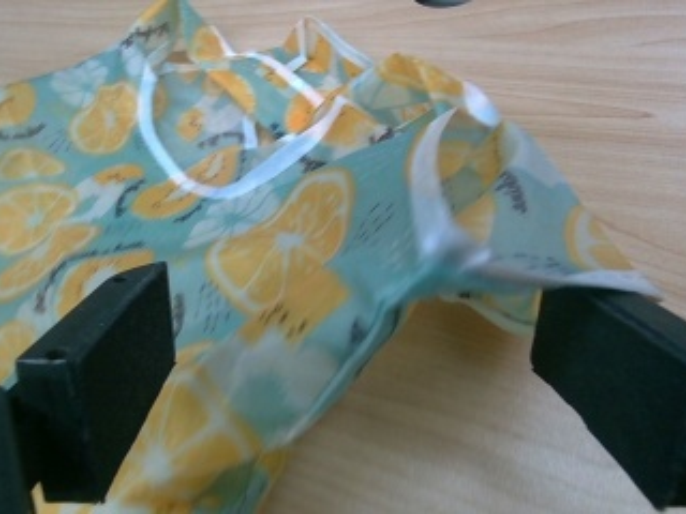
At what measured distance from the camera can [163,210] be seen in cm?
22.2

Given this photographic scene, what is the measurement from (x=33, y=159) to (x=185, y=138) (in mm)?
84

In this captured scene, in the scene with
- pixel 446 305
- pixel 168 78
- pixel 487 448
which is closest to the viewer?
pixel 487 448

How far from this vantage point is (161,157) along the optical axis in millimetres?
246

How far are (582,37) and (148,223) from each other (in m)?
0.24

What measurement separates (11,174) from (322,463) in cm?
22.1

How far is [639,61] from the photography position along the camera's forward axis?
0.761 ft

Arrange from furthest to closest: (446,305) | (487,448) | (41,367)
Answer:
(446,305)
(487,448)
(41,367)

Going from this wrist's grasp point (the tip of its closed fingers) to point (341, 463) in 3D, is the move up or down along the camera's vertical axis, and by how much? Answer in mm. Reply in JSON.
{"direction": "down", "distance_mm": 69}

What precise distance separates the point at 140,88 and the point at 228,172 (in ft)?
0.32

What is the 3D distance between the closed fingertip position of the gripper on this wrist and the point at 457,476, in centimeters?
9.3

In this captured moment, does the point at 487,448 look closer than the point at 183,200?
Yes

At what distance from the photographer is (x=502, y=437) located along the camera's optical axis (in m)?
0.17

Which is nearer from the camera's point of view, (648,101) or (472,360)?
(472,360)

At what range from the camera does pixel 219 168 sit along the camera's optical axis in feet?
0.78

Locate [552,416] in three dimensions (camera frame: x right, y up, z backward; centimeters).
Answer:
(7.2, -5.6, -16.6)

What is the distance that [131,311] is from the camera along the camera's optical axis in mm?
76

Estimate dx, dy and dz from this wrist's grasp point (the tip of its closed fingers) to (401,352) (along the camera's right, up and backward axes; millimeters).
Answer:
(22, -31, -74)

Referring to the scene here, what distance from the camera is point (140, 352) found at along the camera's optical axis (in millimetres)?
79

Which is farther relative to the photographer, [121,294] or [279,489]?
[279,489]

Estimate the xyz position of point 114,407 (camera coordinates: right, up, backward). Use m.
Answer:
(-0.036, -0.024, -0.070)

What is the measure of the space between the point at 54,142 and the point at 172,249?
4.65 inches

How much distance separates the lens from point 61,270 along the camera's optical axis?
208 millimetres

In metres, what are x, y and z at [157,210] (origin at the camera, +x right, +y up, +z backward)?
(-0.091, 0.023, -0.223)

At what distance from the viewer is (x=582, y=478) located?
0.512 ft

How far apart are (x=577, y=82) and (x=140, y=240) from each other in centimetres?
22.3

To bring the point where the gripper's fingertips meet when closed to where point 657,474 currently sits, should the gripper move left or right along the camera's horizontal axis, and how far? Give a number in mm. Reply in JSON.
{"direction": "right", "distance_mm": 45}
